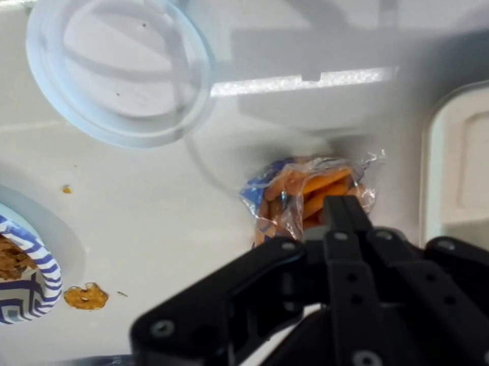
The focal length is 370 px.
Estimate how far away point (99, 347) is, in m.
0.416
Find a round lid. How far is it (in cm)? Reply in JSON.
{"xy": [117, 52], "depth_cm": 20.5}
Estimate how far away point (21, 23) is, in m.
0.197
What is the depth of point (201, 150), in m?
0.246
